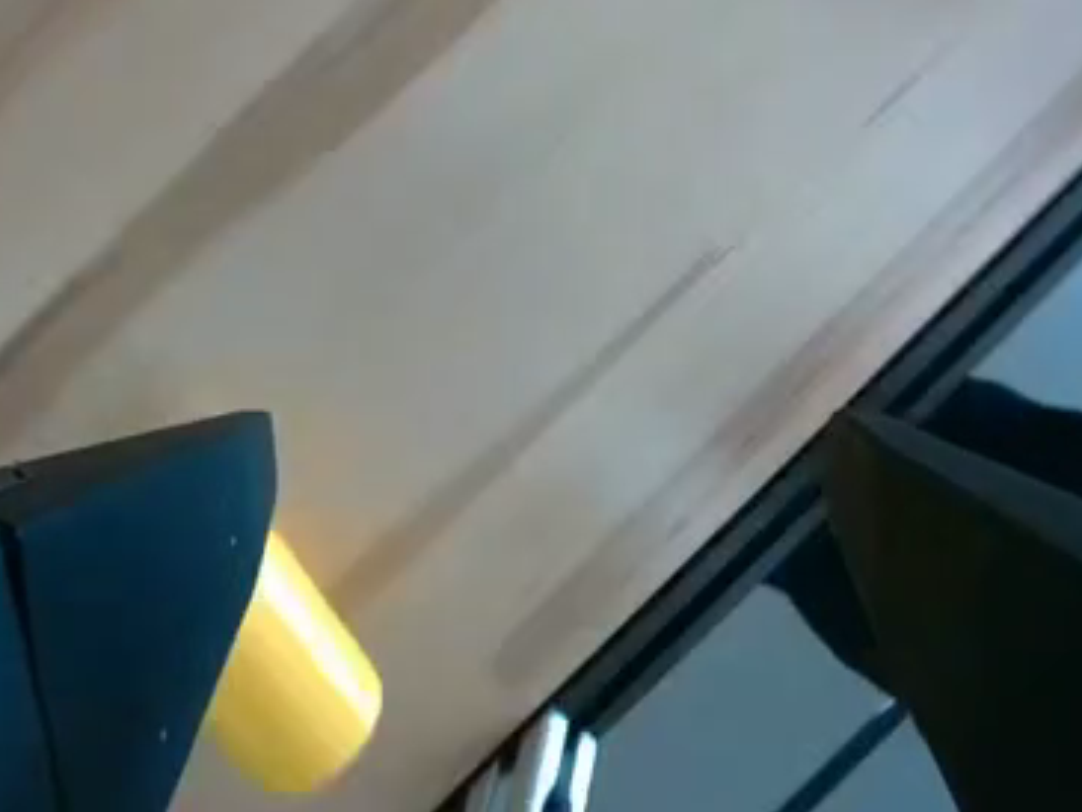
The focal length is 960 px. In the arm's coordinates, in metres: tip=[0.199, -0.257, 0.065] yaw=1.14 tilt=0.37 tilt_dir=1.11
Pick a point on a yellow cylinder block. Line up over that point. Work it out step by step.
Yellow cylinder block: pixel (291, 715)
Where the gripper would land: (376, 268)
Offset right in the picture: about -0.026 m
Offset up in the picture: about -0.066 m
Picture right, in the arm's axes = (cos(yaw), sin(yaw)) = (cos(1.14), sin(1.14)) = (0.418, 0.909)
Picture up, in the arm's axes = (-sin(yaw), cos(yaw)) = (-0.909, 0.418)
Move = offset right * picture right + offset up * picture up = -0.026 * (0.418, 0.909) + (-0.066) * (-0.909, 0.418) = (0.049, -0.051) m
Goal = tip + move = (0.199, -0.257) + (0.049, -0.051) = (0.248, -0.308) m
Distance to move = sqrt(0.049^2 + (-0.051)^2) = 0.071 m
Lined up to begin with (within 0.02 m)? 0.071 >= 0.02, so no
